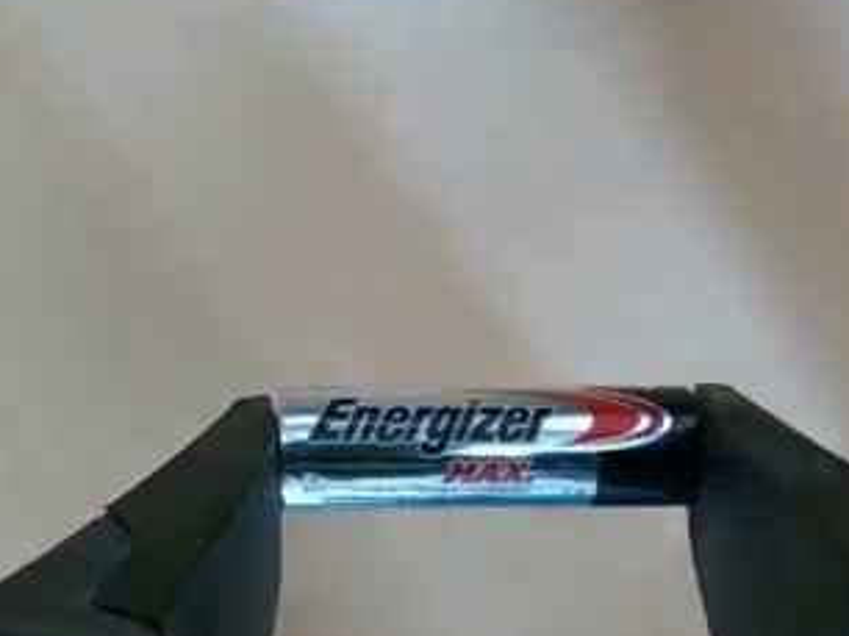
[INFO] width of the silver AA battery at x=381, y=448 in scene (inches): 0.5
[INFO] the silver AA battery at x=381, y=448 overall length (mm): 39
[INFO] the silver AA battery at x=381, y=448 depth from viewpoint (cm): 9.7
